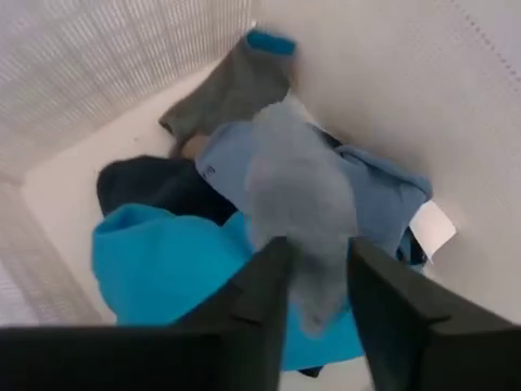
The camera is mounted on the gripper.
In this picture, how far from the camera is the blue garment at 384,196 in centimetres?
Around 25.0 centimetres

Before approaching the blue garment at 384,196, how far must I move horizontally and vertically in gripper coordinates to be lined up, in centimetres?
Right by 6.0 centimetres / down by 3.3 centimetres

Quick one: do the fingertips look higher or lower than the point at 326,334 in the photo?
Higher

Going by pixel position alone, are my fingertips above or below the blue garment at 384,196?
Below

